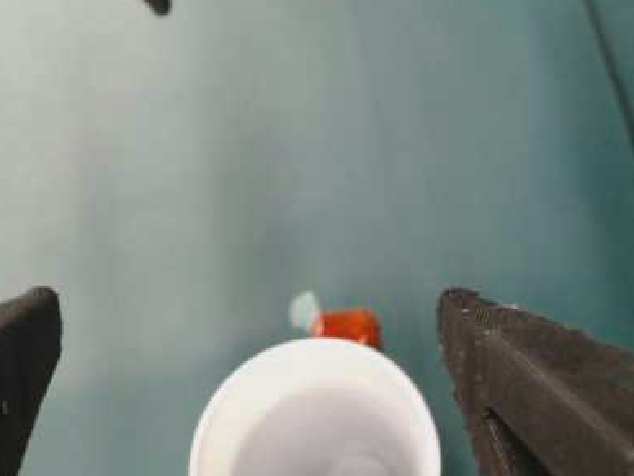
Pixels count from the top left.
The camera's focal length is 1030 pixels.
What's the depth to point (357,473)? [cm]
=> Around 38.5 cm
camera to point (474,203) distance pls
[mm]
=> Around 444 mm
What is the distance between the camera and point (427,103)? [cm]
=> Around 47.0 cm
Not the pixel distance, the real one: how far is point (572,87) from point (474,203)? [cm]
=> Around 7.3 cm
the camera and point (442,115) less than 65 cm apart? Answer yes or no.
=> Yes
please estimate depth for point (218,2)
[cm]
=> Around 51.2 cm
